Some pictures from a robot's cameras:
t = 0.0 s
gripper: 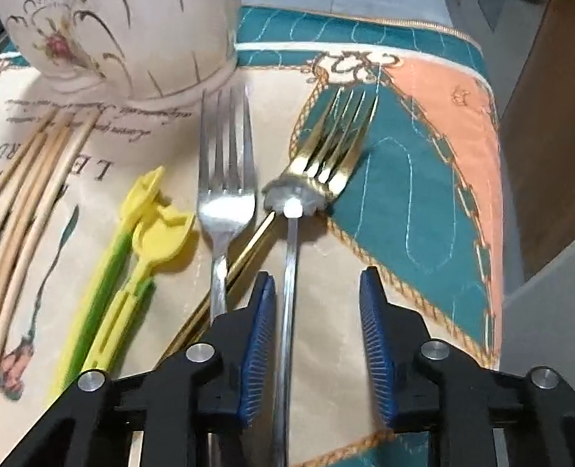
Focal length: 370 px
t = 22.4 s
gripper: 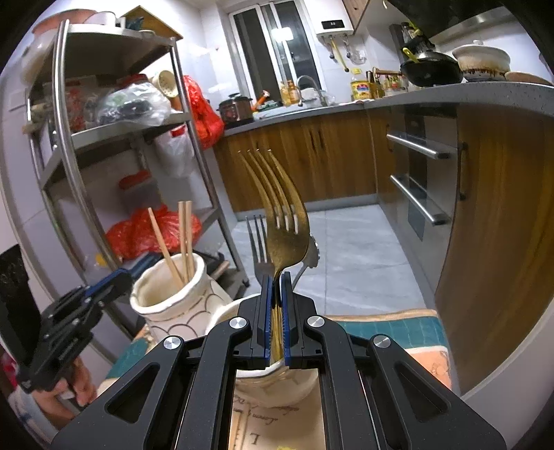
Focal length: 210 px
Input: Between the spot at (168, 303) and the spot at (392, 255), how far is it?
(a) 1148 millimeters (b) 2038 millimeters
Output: (a) 1148 millimeters
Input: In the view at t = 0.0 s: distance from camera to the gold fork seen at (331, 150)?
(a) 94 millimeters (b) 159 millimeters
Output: (b) 159 millimeters
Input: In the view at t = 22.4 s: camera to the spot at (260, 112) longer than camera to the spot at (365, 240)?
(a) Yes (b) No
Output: (a) Yes
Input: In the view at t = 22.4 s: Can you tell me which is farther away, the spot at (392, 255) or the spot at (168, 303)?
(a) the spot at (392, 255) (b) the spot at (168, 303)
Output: (a) the spot at (392, 255)
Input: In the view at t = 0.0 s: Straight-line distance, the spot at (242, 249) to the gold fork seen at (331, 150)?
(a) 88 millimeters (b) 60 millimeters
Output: (b) 60 millimeters
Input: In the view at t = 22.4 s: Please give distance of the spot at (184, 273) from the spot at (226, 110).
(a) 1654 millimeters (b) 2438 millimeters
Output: (a) 1654 millimeters
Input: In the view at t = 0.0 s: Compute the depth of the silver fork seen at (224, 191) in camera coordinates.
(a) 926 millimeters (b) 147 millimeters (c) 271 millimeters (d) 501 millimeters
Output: (b) 147 millimeters
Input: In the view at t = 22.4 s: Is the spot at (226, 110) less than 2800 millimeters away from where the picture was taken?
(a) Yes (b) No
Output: (a) Yes
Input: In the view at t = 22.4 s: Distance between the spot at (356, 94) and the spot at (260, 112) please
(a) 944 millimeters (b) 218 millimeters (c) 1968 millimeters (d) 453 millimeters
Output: (a) 944 millimeters
